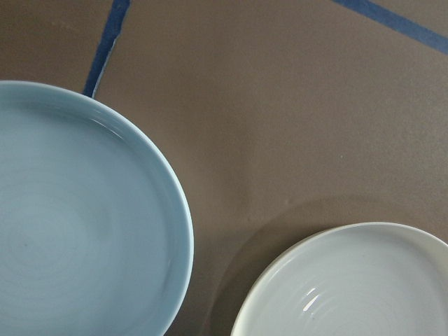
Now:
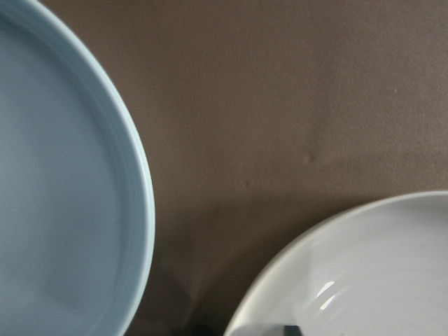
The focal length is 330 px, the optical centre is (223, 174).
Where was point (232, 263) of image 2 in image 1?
[239, 272]
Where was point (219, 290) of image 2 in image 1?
[231, 290]
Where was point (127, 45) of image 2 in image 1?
[170, 133]
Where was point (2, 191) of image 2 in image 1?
[91, 229]
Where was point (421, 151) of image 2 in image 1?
[360, 194]
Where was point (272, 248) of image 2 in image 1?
[266, 261]
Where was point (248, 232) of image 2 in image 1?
[249, 251]
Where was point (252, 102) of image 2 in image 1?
[250, 166]
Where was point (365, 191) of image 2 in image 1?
[325, 221]
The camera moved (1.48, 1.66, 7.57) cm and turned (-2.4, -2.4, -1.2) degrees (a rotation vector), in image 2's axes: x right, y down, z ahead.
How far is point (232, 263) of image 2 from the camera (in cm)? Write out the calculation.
In image 1: (239, 272)
Lens distortion: small
Corrected for the turn = (239, 272) rotated by (2.4, 2.4, 1.2) degrees = (251, 258)
Parallax in x = 251 - 232 = 19 px
Pixels from centre = 251 - 223 = 28 px
Depth = (focal length * move right - pixels from centre * move ahead) / parallax = (330 * 1.48 - 28 * 7.57) / 19 = (488.4 - 211.96) / 19 = 276.44 / 19 = 14.5 cm
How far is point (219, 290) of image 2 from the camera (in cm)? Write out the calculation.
In image 1: (231, 290)
Lens distortion: small
Corrected for the turn = (231, 290) rotated by (2.4, 2.4, 1.2) degrees = (242, 275)
Parallax in x = 242 - 219 = 23 px
Pixels from centre = 242 - 223 = 19 px
Depth = (focal length * move right - pixels from centre * move ahead) / parallax = (330 * 1.48 - 19 * 7.57) / 23 = (488.4 - 143.83) / 23 = 344.57 / 23 = 15.0 cm
